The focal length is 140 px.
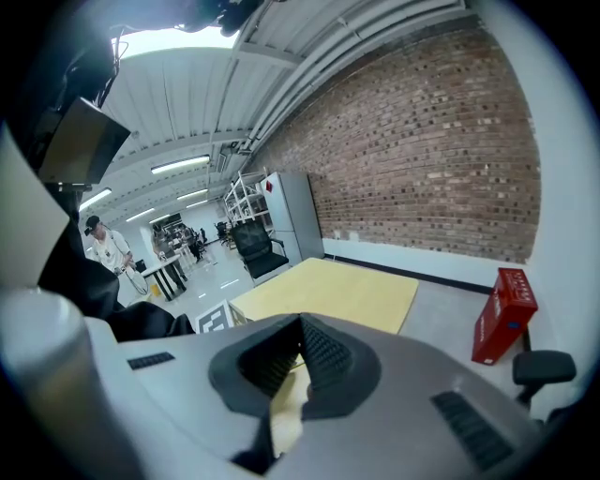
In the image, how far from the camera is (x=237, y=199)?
3.275 m

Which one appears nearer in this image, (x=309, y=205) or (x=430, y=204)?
(x=430, y=204)

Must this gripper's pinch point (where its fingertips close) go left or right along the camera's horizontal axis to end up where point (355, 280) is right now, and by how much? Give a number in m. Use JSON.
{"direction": "right", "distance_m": 0.225}

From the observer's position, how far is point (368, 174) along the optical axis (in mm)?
1374

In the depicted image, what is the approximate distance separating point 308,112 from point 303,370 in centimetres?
245.1

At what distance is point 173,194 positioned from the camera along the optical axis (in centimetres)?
371.1

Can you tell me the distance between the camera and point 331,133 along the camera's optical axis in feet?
4.836

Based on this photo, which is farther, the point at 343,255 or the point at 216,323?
the point at 343,255

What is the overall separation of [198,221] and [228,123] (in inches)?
142.11

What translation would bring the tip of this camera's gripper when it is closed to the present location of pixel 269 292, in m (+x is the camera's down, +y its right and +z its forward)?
(0.177, -0.135, 0.497)

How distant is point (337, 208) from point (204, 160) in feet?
8.917

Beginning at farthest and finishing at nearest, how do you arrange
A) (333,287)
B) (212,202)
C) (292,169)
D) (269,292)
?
(212,202), (292,169), (269,292), (333,287)

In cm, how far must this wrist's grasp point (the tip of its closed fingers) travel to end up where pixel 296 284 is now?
53.2

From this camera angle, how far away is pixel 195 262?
4.182 meters

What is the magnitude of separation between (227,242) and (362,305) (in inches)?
219.85

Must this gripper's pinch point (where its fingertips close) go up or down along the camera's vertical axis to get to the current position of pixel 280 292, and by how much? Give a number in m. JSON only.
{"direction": "down", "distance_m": 0.168}

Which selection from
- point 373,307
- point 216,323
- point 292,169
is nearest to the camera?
point 216,323

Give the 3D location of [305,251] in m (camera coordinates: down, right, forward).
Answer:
(0.152, 0.055, 2.099)

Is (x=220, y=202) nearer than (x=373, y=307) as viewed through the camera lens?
No

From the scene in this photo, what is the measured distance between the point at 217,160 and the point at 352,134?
11.470 ft

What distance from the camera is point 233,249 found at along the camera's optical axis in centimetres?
448.4

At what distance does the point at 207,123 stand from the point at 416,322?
374.0 centimetres

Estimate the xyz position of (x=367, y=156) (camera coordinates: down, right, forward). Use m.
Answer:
(-0.907, 0.704, 1.289)

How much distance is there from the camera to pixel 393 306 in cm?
36.5

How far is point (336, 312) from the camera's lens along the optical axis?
0.416 meters

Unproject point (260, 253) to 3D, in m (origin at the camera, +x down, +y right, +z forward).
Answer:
(0.164, -0.564, 1.886)

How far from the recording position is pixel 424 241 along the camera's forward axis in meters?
1.168
